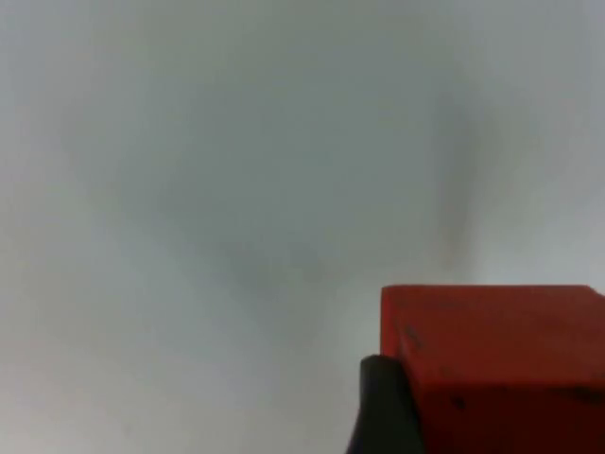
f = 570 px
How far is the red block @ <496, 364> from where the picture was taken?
0.105 m
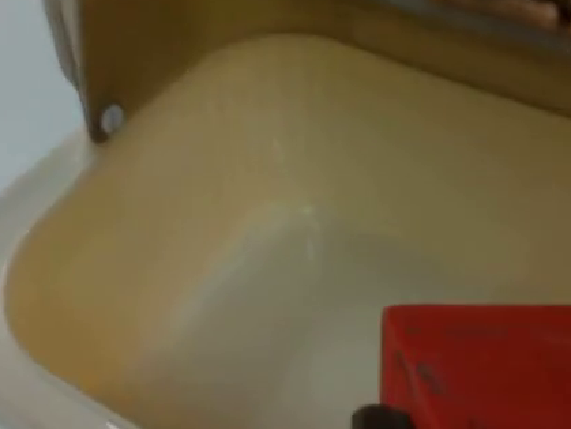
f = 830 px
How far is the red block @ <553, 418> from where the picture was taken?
0.101 m
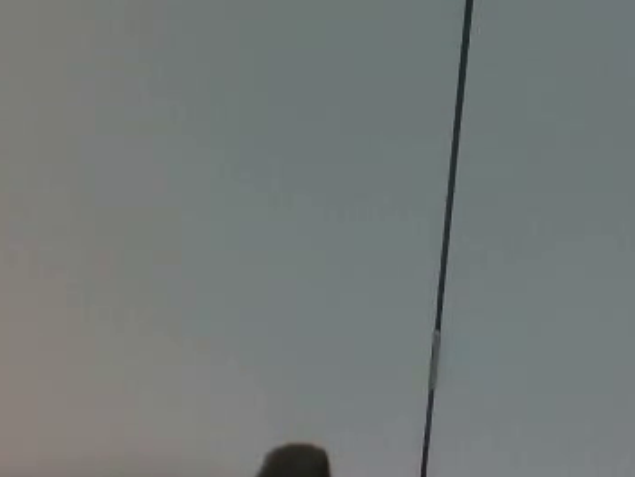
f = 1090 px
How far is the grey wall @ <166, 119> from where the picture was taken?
0.589 m
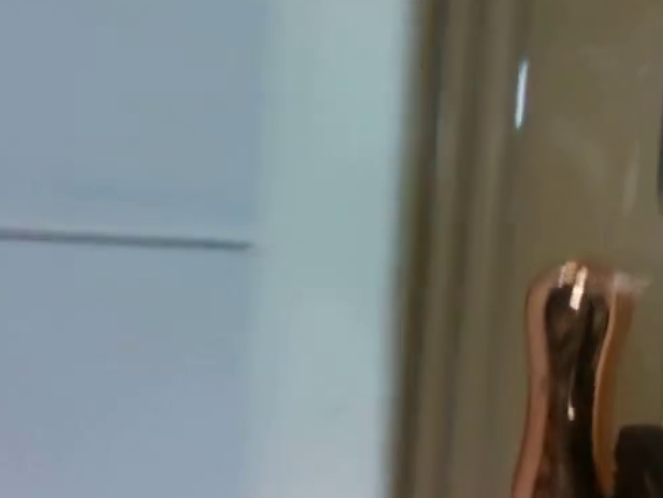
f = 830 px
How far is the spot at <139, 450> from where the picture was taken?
0.426 m
